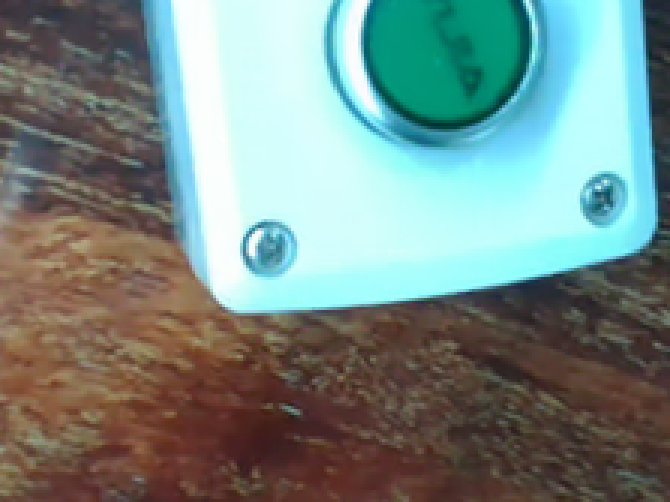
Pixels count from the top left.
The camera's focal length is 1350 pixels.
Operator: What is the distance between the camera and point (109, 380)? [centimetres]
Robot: 26.7
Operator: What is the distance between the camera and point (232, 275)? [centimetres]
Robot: 19.5
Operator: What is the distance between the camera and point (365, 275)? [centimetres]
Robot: 19.8
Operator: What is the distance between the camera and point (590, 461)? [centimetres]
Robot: 28.9
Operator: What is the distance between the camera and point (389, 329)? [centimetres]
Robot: 27.6
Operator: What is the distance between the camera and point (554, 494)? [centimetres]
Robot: 28.8
